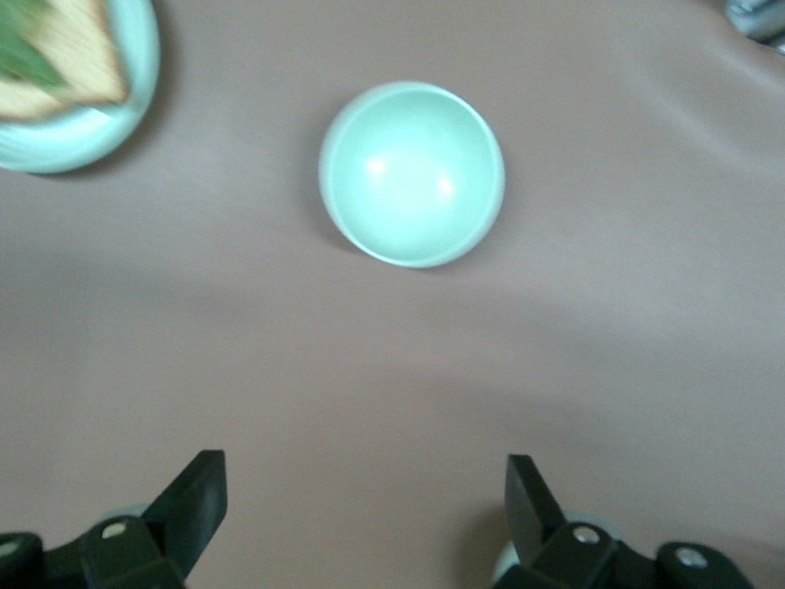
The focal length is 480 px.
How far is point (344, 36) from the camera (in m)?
0.396
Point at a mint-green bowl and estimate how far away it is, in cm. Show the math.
Position in the image: (412, 173)
Edge pixels: (411, 81), (411, 268)
Size in pixels = 268 − 81 = 187 px
Physical size ≈ 14.3 cm
Depth = focal length × physical size ÷ size in pixels = 480 × 14.3 ÷ 187 = 36.7 cm
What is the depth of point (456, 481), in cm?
45.5
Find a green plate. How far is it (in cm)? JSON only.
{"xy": [72, 140], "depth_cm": 38.6}
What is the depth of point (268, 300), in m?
0.420
